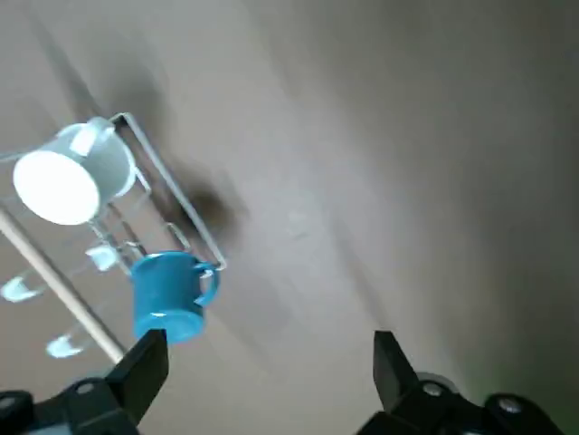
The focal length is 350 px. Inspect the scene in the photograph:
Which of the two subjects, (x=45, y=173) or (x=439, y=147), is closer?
(x=45, y=173)

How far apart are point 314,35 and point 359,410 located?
540mm

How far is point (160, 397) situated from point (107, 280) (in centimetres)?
22.5

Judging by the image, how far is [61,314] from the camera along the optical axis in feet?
1.739

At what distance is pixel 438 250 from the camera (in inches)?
17.87

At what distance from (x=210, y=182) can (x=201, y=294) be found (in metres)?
0.151

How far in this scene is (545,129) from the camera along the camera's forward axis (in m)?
0.394

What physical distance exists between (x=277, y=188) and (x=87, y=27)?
0.279 meters

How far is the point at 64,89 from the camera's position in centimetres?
41.3

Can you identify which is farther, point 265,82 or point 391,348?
point 265,82

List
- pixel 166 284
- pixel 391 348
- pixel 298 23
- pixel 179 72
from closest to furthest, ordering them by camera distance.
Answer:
pixel 391 348 < pixel 166 284 < pixel 298 23 < pixel 179 72

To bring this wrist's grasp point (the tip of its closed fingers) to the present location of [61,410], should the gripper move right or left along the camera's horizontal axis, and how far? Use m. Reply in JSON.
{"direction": "left", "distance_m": 0.052}

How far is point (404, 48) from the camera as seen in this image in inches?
14.76

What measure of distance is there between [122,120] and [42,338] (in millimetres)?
381

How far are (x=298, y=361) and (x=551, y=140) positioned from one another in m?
0.440

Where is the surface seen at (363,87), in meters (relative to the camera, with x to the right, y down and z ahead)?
(0.081, -0.151, 0.391)

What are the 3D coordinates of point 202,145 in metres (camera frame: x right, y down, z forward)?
(-0.108, -0.094, 0.427)

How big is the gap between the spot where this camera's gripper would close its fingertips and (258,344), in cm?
39.6

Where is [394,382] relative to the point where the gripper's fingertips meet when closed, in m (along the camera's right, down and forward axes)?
(0.041, -0.001, -0.047)

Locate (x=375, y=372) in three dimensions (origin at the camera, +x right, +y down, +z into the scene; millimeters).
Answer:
(32, 57, 132)

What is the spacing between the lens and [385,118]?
40.1 cm

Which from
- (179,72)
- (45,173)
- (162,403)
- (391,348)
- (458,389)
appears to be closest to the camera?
(391,348)

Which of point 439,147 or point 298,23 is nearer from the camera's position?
point 298,23

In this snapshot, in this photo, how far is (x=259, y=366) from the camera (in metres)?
0.541

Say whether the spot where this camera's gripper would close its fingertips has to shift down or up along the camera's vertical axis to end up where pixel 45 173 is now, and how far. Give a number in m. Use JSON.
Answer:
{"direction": "up", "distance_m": 0.090}

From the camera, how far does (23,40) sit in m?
0.398

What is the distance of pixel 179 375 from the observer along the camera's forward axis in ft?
1.831
